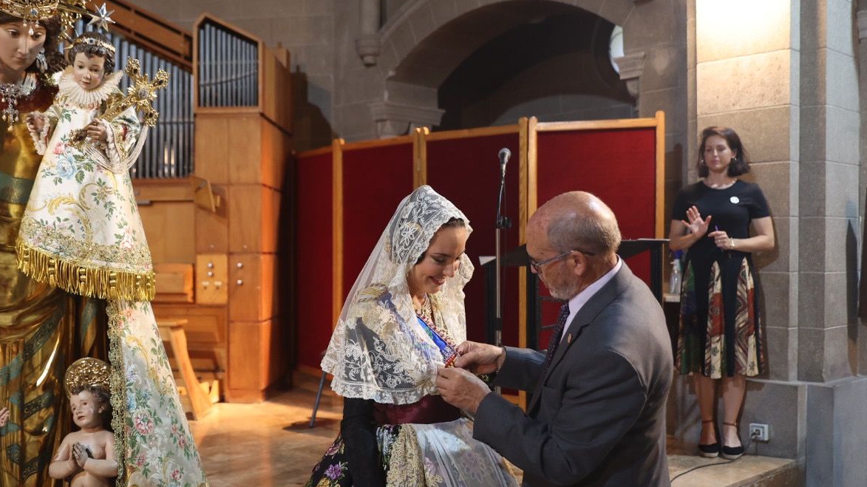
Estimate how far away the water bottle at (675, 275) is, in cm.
493.0
